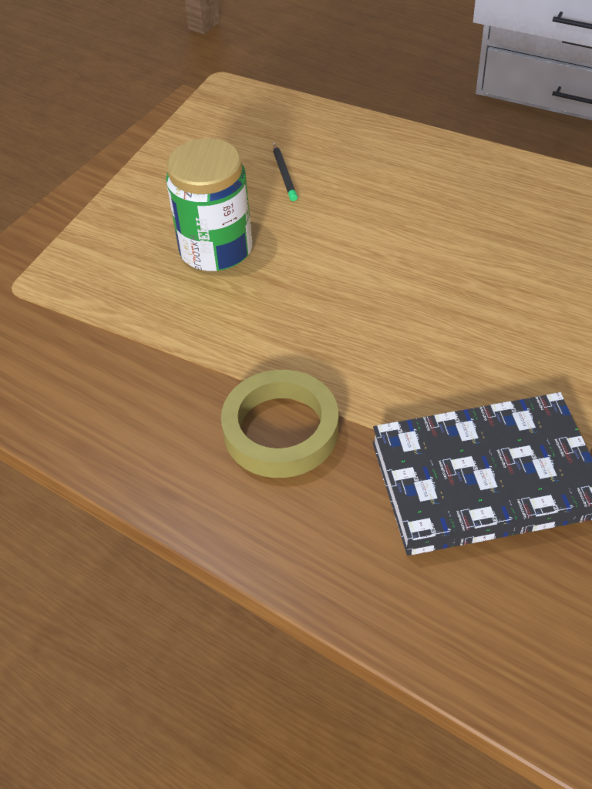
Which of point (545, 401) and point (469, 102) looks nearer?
point (545, 401)

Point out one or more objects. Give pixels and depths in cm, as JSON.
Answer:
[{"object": "book", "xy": [485, 472], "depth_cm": 83.8}, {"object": "jar", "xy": [210, 204], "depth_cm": 96.5}]

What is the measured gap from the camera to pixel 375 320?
3.245 ft

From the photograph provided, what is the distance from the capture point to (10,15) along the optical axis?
3020 mm

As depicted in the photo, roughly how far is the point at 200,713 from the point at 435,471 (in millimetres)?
940

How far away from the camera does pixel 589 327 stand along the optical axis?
971 mm

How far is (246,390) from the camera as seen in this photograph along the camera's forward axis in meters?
0.91

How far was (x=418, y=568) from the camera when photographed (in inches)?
32.01

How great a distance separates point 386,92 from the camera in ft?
8.82

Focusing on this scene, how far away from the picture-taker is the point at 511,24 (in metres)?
2.28

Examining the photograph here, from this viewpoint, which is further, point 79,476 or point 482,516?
point 79,476

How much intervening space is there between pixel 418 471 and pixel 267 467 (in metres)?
0.13

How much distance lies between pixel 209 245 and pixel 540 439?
38.8cm

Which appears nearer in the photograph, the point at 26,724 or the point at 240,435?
the point at 240,435

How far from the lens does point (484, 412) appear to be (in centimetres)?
87.9

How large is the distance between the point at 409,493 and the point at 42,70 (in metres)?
2.38

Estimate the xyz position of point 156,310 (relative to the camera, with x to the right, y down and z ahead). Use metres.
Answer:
(-0.144, -0.086, 1.009)

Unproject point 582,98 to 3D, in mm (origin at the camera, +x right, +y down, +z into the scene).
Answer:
(726, -752, 2491)
